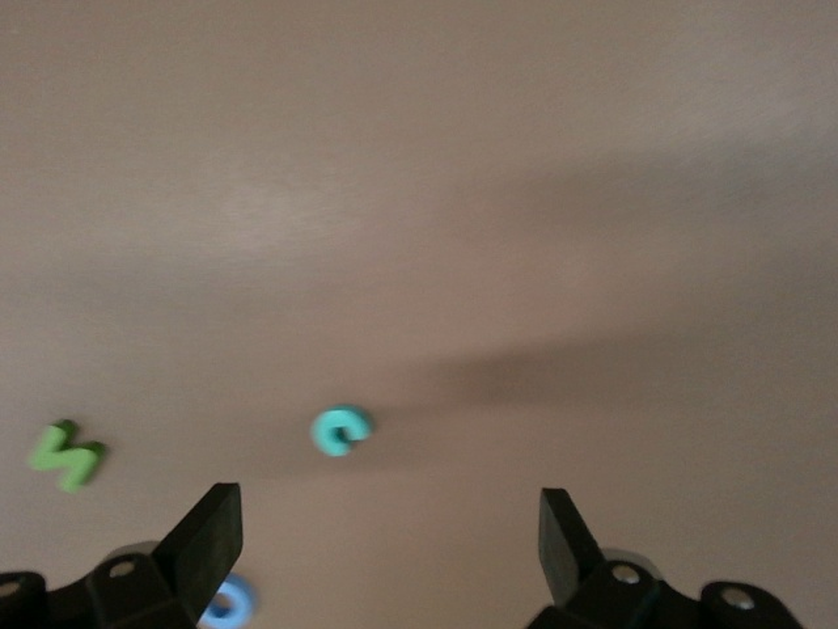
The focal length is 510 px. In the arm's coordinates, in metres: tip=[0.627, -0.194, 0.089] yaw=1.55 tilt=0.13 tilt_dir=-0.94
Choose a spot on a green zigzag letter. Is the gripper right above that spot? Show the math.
Green zigzag letter: at (54, 452)
Going straight down, the gripper lands at: (421, 413)
Gap right in the image ≈ -0.203 m
Gap up in the image ≈ -0.026 m
Image right, in the arm's axes = (cos(yaw), sin(yaw)) = (cos(1.55), sin(1.55)) = (0.021, 1.000)
Image up, in the arm's axes = (-sin(yaw), cos(yaw)) = (-1.000, 0.021)
Move = gap right × image right + gap up × image up = -0.203 × (0.021, 1.000) + (-0.026) × (-1.000, 0.021) = (0.022, -0.204) m
Goal = tip + move = (0.627, -0.194) + (0.022, -0.204) = (0.649, -0.398) m
Distance to move = √(0.022² + (-0.204)²) = 0.205 m
Lined up (within 0.02 m)? 0.205 ≥ 0.02, so no
